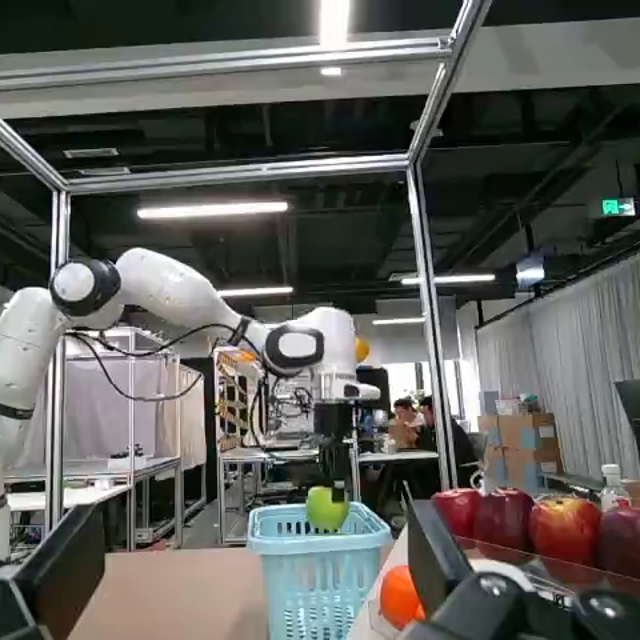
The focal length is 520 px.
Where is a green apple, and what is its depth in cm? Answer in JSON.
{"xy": [327, 514], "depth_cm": 90.8}
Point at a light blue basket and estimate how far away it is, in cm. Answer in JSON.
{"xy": [320, 574], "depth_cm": 78.1}
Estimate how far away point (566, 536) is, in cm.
50.5
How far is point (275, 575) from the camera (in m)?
0.783
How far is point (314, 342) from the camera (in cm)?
84.9
